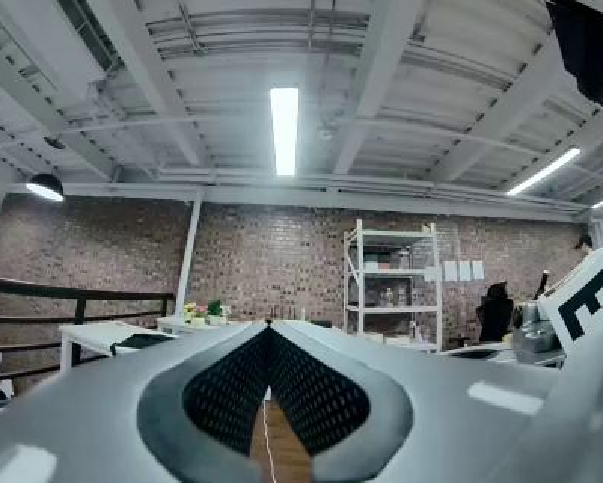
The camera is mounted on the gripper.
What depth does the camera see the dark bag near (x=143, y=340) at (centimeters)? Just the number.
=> 106.2
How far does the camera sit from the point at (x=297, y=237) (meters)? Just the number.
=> 3.152
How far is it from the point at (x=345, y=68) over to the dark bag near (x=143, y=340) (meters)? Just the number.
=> 2.509
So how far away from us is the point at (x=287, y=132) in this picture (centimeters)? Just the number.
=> 167.0
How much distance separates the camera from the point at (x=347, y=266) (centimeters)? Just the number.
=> 307.6
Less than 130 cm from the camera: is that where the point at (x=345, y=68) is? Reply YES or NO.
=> NO
